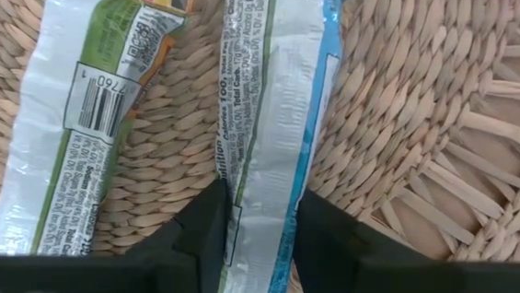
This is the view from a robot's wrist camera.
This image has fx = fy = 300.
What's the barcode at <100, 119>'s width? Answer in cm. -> 1.1 centimeters
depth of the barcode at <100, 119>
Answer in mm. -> 86 millimeters
